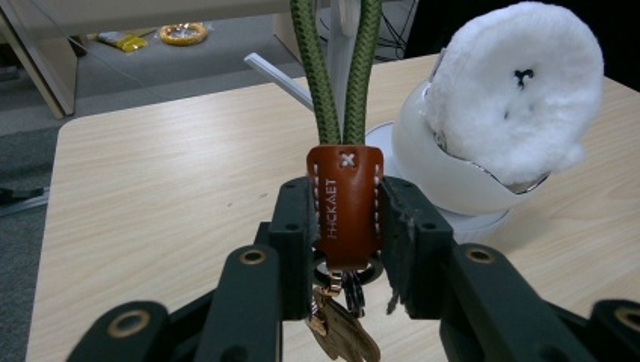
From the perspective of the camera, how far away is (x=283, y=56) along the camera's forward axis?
1.880m

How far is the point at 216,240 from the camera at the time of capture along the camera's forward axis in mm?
282

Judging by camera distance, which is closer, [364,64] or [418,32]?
[364,64]

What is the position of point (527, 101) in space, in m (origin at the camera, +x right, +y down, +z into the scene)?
(0.155, -0.060, 0.243)

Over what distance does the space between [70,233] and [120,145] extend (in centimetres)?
11.5

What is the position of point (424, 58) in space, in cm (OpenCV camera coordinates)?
(17.8, -21.0, 55.6)

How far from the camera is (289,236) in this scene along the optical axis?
73 mm

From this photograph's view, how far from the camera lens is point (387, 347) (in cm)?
23.0

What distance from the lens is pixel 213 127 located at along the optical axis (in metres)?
0.387

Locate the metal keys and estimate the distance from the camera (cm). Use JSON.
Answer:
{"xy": [343, 323], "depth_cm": 9.7}

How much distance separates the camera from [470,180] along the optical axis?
0.784 ft

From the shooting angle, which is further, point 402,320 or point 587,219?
point 587,219

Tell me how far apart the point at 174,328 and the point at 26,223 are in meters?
1.262

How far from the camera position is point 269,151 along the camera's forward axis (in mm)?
364

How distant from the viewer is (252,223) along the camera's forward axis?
0.295 metres

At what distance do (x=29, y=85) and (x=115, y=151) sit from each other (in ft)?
5.341

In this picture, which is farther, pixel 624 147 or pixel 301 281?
pixel 624 147

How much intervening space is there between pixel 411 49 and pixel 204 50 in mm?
1177
